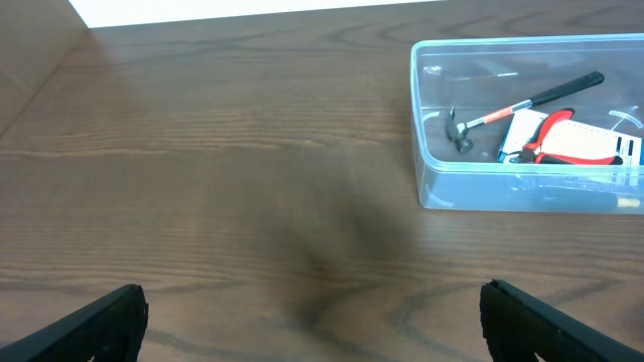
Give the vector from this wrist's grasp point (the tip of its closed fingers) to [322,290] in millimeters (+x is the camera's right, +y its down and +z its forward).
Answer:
(-1, 75, 233)

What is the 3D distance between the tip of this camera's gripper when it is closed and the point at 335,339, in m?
0.235

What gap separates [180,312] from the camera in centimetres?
32.8

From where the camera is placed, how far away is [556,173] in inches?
11.09

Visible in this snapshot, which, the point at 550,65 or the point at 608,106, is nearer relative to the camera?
the point at 550,65

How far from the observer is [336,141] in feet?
1.430

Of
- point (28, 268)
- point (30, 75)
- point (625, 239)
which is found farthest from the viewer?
point (30, 75)

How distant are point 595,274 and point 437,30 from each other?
16.89 inches

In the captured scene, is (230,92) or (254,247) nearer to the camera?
(254,247)

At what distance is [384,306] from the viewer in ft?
1.028

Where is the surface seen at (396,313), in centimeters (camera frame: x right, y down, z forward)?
(6.9, 12.4, 30.8)

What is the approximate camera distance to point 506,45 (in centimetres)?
37.3

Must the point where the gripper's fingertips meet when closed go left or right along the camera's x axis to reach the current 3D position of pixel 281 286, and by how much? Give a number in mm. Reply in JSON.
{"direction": "left", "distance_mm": 43}

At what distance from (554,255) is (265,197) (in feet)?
1.037

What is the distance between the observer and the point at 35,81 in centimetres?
56.6

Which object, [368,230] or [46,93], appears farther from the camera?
[46,93]

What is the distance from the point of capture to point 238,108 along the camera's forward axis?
1.616 ft

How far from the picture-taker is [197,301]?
333 mm

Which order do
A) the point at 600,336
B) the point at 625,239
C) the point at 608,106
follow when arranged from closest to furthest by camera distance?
the point at 600,336, the point at 625,239, the point at 608,106

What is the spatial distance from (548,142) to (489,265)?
163 millimetres

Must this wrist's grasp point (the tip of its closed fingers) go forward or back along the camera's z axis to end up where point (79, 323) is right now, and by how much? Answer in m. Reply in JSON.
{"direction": "back", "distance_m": 0.025}

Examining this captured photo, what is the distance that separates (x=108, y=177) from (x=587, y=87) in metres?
0.617

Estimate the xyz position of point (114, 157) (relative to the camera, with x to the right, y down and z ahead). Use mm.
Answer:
(-298, -35, 460)

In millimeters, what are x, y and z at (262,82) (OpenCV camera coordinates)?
(-99, -157, 520)

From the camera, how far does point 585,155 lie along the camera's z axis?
1.154 feet

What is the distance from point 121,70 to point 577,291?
0.727 meters

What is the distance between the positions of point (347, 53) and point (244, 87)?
179mm
